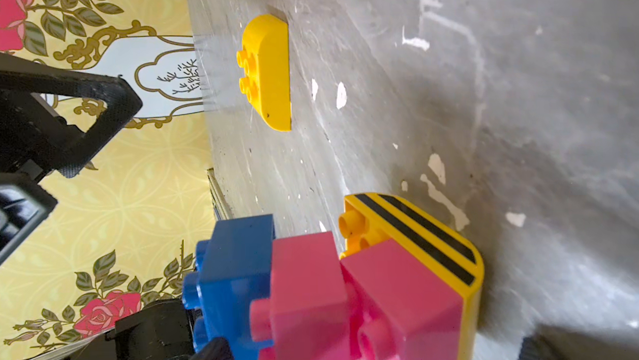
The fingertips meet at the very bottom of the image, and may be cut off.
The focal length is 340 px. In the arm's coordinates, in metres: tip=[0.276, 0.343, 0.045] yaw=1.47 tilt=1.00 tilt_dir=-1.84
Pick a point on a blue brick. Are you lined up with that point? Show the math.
Blue brick: pixel (234, 277)
Where the gripper would land if it went straight down: (372, 356)
Offset right in the image ≈ -0.028 m
Offset up in the image ≈ 0.018 m
Image right, in the arm's axes = (cos(yaw), sin(yaw)) = (cos(1.47), sin(1.47)) = (0.101, 0.995)
Image up, in the arm's axes = (-sin(yaw), cos(yaw)) = (-0.995, 0.101)
Move = offset right × image right + offset up × image up = -0.028 × (0.101, 0.995) + 0.018 × (-0.995, 0.101) = (-0.021, -0.026) m
Goal = tip + move = (0.276, 0.343) + (-0.021, -0.026) = (0.255, 0.317) m
Length of the move = √((-0.021)² + (-0.026)²) = 0.033 m
Lined up (within 0.02 m)? 0.033 ≥ 0.02, so no
